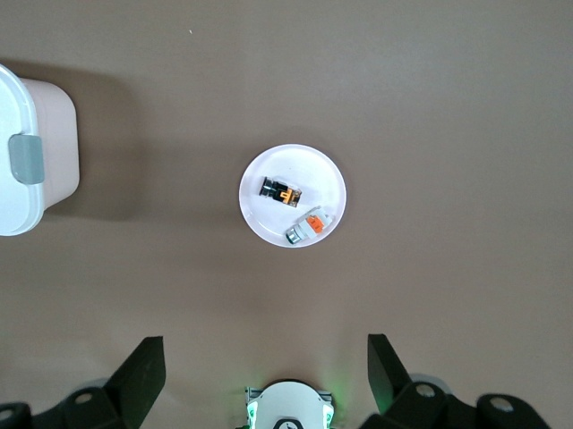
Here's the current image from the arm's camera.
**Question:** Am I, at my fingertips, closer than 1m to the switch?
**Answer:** yes

